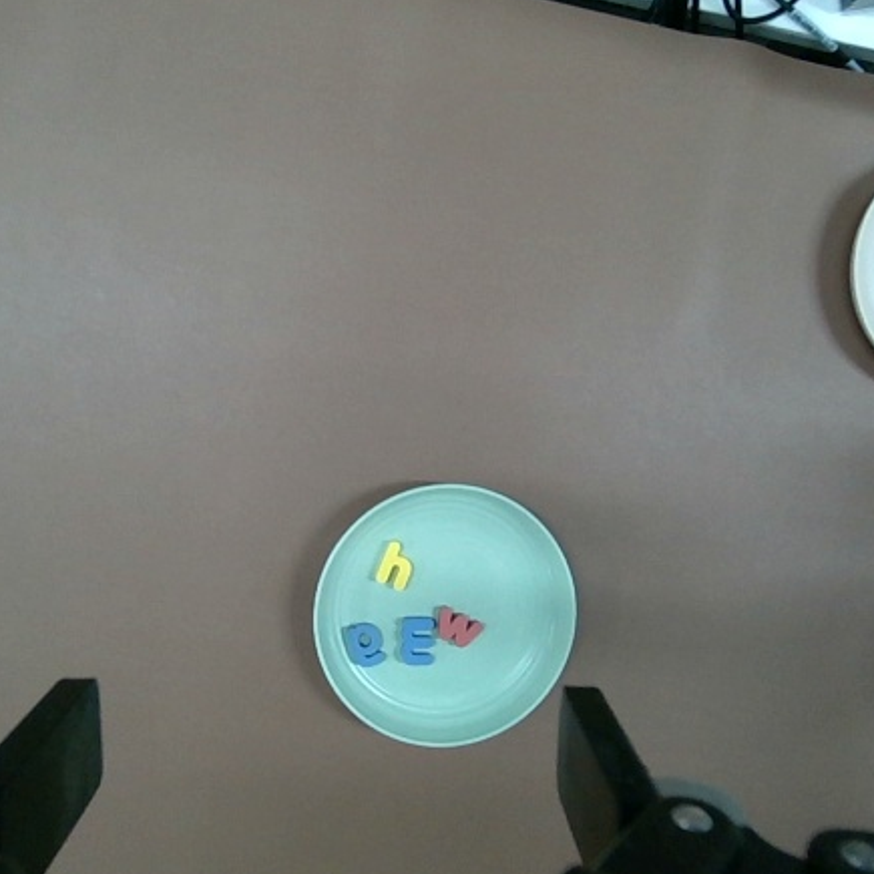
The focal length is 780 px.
Question: What does the plate at <443, 623> measure across (inches)?
Answer: about 7.8 in

Question: Where along the depth axis is the plate at <443, 623>, counting from the camera (inches)?
Answer: about 23.5 in

